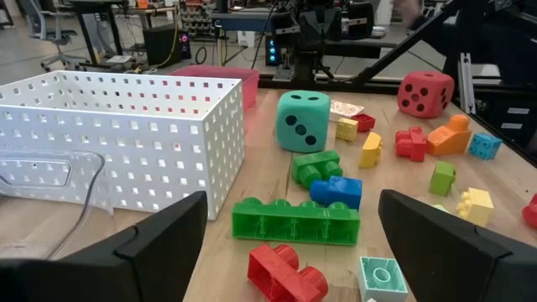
<question>Does nudging the long green brick at (310, 223) on its left side, as the camera sees it, move it farther or closer, relative to the small green brick at (445, 173)?</question>
<answer>closer</answer>
<question>Compared with panning left, does panning the camera right carry more or less chance of the small green brick at (445, 173) blocking the middle of the view?</question>
<answer>more</answer>
<question>If the centre marker had to be moved to sit on the white basket at (159, 122), should the marker go right or left?</question>
<answer>left</answer>
